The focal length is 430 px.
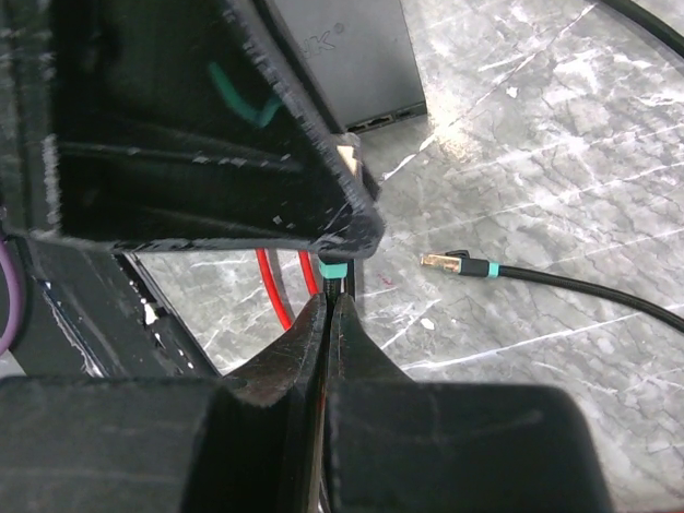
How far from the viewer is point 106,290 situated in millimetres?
309

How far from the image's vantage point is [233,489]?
0.041m

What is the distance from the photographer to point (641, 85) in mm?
225

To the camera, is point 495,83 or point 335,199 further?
point 495,83

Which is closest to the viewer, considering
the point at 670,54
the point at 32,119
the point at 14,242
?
the point at 32,119

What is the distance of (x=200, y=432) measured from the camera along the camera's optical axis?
0.106ft

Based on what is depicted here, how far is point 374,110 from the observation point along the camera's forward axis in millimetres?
234

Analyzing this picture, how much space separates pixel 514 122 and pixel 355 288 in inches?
5.26

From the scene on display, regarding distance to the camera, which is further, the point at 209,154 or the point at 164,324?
the point at 164,324

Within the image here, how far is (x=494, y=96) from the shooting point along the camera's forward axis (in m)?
0.242

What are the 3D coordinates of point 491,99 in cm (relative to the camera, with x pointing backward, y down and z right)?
(-24.3, -9.0, 8.5)

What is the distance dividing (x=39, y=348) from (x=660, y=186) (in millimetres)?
423

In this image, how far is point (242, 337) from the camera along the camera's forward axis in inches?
11.34

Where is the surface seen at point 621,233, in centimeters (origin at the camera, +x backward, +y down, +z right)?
(-23.2, -1.3, 15.3)

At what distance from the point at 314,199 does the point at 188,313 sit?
0.216 meters

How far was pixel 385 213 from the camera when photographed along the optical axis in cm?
26.1

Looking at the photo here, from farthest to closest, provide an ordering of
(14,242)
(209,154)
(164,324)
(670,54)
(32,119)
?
(14,242) → (164,324) → (670,54) → (209,154) → (32,119)

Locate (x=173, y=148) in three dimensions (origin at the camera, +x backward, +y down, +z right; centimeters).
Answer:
(-9.6, -2.4, -3.8)

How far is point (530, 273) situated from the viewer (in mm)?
241

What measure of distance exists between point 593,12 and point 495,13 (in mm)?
51

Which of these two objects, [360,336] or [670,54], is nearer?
[360,336]

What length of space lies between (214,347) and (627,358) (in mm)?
252

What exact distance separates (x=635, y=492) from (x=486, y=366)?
105 millimetres
